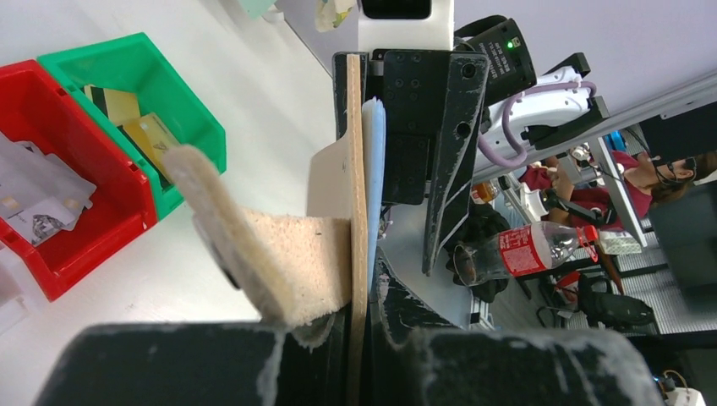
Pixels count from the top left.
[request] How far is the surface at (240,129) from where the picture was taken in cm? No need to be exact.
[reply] 58 cm
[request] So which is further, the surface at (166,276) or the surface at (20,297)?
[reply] the surface at (166,276)
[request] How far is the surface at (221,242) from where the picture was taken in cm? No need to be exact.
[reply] 5 cm
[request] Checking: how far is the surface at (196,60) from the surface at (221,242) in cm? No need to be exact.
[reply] 60 cm
